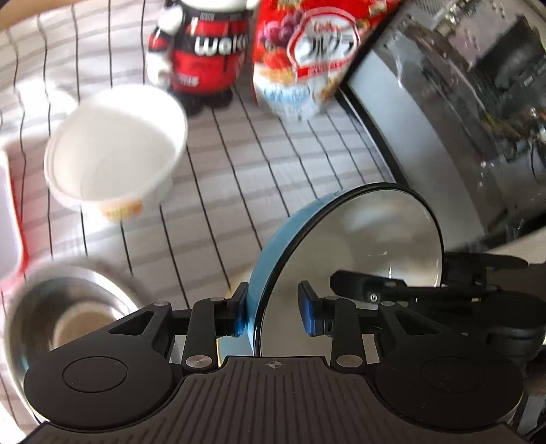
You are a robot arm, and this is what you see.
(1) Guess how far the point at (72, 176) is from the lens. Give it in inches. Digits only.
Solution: 7.5
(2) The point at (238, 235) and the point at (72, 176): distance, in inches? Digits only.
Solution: 7.6
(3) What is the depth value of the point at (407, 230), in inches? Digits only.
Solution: 6.7
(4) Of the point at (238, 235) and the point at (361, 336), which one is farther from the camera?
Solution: point at (238, 235)
